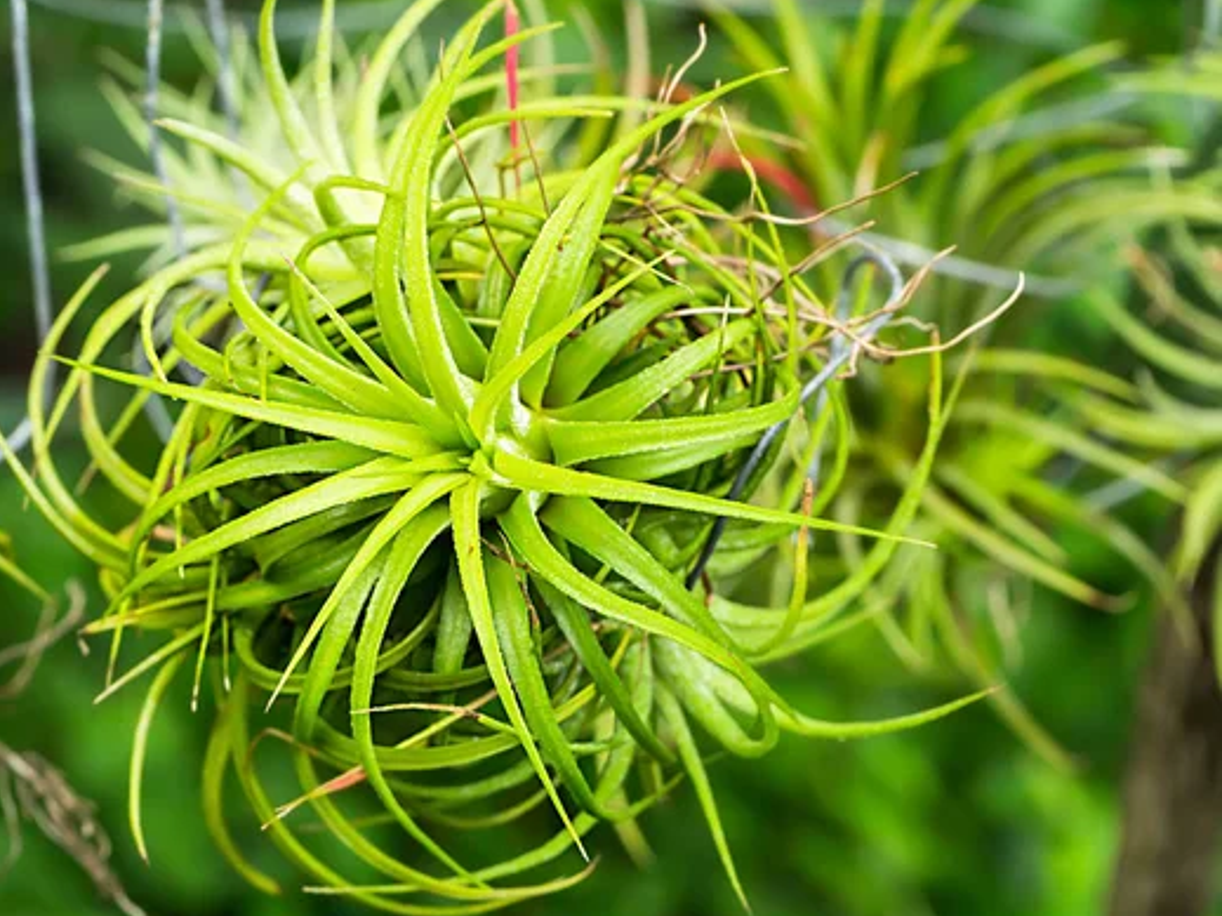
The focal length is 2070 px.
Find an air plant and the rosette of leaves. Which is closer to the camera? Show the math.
Air plant: at (1001, 236), depth ≈ 51.9 cm
Rosette of leaves: at (457, 483), depth ≈ 30.6 cm
Compare the depths: 30.6 < 51.9
Closer: rosette of leaves
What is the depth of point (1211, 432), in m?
0.488
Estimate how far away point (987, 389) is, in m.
0.508
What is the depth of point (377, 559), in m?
0.316
